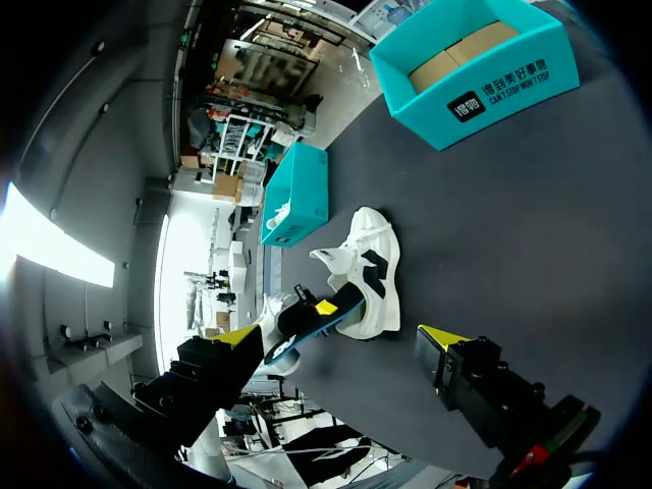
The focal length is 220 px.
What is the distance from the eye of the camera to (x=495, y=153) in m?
0.263

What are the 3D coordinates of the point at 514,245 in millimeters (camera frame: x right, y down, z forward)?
(258, -9, 239)

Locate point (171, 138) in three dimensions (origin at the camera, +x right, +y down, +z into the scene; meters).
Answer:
(-3.581, -2.401, 3.007)

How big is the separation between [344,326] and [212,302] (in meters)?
4.459

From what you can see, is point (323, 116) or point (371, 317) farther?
point (323, 116)

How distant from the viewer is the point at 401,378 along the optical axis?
14.94 inches

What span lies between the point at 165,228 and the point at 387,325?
17.045 feet

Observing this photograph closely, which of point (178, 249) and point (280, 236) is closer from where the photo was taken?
point (280, 236)

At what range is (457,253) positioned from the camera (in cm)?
32.5

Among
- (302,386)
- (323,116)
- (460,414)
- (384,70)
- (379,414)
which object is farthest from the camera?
(323,116)

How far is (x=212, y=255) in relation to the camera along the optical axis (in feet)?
11.847

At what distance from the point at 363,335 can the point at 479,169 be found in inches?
14.60

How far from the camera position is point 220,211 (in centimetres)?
434.6

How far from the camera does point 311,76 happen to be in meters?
3.831

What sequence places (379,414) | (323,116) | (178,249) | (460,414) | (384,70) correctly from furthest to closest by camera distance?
(178,249)
(323,116)
(379,414)
(384,70)
(460,414)

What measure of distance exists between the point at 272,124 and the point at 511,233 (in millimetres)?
3588

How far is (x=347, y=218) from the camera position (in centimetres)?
61.2

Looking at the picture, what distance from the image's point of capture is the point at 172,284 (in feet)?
11.561

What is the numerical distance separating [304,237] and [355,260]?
0.477 metres

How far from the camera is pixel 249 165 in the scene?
111.14 inches

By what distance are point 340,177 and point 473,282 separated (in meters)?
0.520

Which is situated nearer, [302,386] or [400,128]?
[400,128]

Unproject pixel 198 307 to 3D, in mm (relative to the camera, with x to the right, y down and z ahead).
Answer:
(-1702, 674, 2097)
